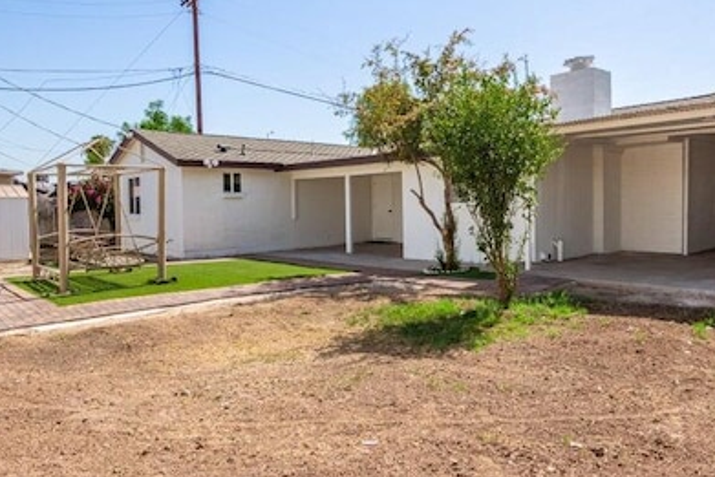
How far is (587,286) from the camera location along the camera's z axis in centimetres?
1009

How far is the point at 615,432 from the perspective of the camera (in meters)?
4.10

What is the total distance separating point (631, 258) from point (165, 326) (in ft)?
34.2

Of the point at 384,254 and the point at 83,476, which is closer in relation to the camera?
the point at 83,476

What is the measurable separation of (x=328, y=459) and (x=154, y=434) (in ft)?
4.33

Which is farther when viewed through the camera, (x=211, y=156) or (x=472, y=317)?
(x=211, y=156)

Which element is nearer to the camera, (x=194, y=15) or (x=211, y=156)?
(x=211, y=156)

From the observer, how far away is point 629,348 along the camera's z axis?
6150mm

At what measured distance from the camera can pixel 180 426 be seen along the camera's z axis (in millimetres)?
4384

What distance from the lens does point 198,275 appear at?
41.2 ft

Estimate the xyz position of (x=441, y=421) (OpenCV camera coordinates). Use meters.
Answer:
(0.60, 1.29, 4.35)

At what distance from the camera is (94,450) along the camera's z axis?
396 cm

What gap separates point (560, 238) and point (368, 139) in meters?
4.95

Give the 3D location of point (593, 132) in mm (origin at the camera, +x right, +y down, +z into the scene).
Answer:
(4475, -2029, 11036)

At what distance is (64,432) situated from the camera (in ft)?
14.1

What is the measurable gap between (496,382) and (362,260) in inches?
383

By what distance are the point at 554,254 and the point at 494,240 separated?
19.2ft

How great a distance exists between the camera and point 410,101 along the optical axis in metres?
11.6

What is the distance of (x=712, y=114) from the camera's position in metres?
9.17

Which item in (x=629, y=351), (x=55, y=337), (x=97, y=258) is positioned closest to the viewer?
(x=629, y=351)

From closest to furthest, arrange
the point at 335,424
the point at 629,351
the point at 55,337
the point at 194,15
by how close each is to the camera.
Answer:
the point at 335,424, the point at 629,351, the point at 55,337, the point at 194,15

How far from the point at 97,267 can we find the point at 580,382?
986 centimetres

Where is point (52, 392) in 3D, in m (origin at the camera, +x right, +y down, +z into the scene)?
(-2.64, 1.31, 5.26)
